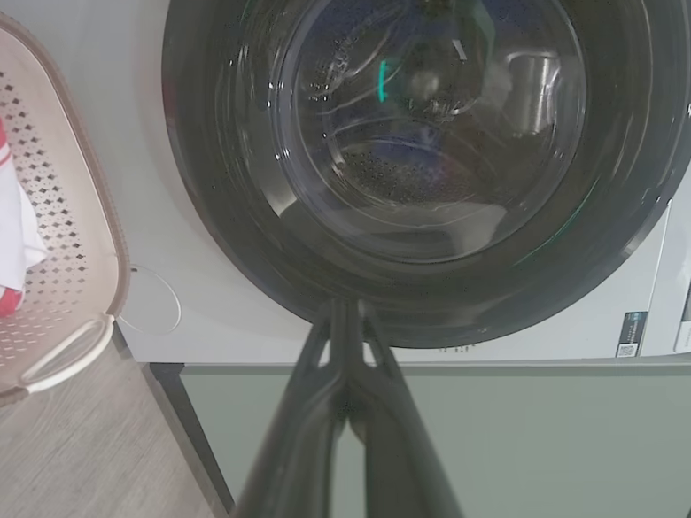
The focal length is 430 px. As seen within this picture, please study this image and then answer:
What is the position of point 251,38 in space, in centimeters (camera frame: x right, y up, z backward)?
(-8.9, 21.0, -42.8)

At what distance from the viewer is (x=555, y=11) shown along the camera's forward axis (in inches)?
15.64

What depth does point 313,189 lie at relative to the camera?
1.714ft

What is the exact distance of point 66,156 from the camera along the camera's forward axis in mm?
469

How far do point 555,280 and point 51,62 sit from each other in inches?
21.80

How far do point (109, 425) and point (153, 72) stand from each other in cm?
52.5

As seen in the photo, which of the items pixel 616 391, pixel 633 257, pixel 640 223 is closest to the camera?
pixel 640 223

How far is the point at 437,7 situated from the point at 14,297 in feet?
1.682

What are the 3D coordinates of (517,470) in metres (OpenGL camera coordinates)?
(0.278, -0.341, -0.663)

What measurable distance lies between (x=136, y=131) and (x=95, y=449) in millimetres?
468

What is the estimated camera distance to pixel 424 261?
0.509 m

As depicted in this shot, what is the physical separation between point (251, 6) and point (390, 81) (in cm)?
15.3

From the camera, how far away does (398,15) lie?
44.4 cm

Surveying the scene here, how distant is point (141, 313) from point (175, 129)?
0.305 meters

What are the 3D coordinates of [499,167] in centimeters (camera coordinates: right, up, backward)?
(16.4, 9.7, -46.2)

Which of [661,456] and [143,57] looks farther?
[661,456]

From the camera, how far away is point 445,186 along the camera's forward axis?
0.490 meters

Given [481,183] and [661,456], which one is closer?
[481,183]

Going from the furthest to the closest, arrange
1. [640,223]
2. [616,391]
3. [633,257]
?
[616,391], [633,257], [640,223]

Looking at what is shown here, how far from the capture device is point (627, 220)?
1.364 feet

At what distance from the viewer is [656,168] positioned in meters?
0.391

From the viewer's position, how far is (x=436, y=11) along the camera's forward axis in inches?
17.05

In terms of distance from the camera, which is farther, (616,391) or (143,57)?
(616,391)
